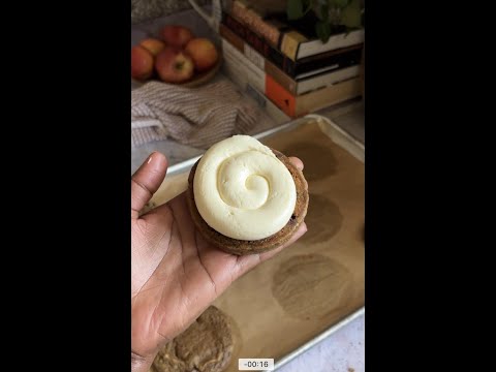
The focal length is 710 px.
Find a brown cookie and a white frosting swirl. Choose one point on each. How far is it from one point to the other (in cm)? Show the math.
Brown cookie: at (256, 243), depth ≈ 48.6 cm
White frosting swirl: at (244, 189), depth ≈ 47.9 cm
Offset in the image plane ≈ 3.8 cm
Depth offset = 48.6 − 47.9 = 0.7 cm
Total distance = √(offset in the image plane² + depth offset²) = √(3.8² + 0.7²) = 3.9 cm
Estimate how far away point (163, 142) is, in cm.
66.9
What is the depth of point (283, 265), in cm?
56.6
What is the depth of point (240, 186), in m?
0.479
